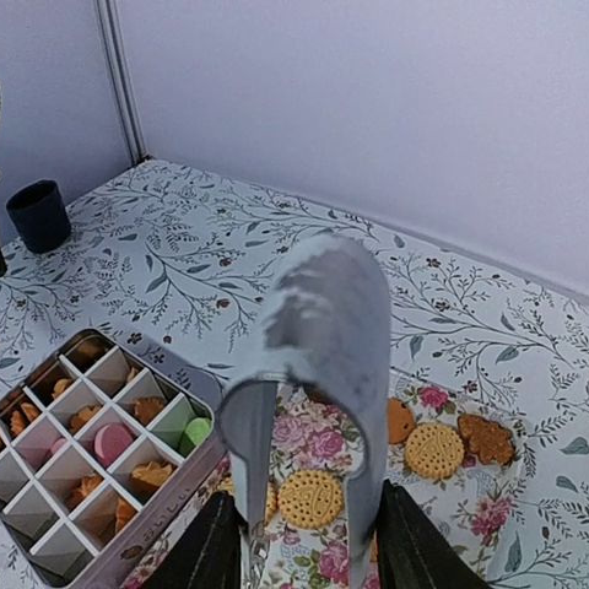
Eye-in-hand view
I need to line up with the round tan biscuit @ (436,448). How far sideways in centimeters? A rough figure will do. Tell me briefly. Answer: I'd say 10 cm to the right.
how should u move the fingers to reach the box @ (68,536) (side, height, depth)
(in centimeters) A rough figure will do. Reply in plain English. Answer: Roughly 17 cm to the left, 17 cm down and 7 cm forward.
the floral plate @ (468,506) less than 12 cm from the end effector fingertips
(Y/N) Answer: N
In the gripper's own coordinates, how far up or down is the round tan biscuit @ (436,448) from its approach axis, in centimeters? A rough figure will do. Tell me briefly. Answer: It's 15 cm down.
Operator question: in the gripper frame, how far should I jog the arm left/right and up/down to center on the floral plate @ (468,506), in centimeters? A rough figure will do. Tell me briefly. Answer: Shift 12 cm to the right and 17 cm down.
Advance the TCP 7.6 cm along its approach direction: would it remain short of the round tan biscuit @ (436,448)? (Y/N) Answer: Y
